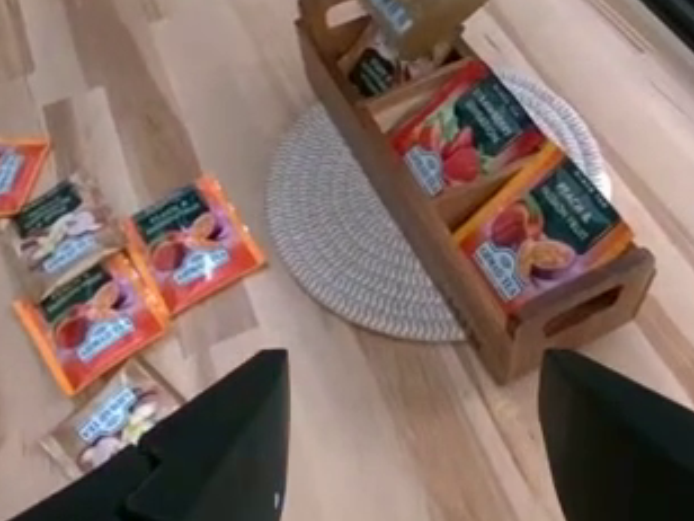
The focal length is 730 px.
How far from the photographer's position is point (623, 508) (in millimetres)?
80

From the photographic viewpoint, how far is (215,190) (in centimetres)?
44.5

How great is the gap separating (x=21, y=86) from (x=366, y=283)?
308 mm

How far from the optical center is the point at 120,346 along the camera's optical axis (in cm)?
39.3

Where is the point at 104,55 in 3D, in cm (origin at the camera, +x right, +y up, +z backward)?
(-17.6, 14.9, -53.0)

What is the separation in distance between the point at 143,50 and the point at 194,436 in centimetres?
49.8

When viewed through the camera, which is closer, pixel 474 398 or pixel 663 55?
pixel 474 398

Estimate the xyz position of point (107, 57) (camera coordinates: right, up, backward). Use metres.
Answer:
(-0.173, 0.147, -0.528)

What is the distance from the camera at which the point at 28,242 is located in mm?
443

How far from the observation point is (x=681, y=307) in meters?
0.370

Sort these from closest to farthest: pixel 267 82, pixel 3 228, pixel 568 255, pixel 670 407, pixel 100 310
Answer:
1. pixel 670 407
2. pixel 568 255
3. pixel 100 310
4. pixel 3 228
5. pixel 267 82

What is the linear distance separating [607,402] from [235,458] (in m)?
0.043

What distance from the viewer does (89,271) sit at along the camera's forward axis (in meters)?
0.423

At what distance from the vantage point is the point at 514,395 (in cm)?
35.8

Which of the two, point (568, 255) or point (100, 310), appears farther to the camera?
point (100, 310)

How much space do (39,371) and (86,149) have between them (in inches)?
6.16

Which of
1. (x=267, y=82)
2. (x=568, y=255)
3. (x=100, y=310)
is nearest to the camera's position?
(x=568, y=255)

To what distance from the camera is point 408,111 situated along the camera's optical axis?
40.5 centimetres

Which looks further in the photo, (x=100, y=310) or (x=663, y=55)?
(x=663, y=55)

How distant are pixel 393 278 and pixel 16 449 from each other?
21.3 cm

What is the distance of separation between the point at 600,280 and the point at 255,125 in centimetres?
25.5

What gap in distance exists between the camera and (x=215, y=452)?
2.85 inches

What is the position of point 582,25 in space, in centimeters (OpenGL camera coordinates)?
(15.9, 15.8, -48.6)
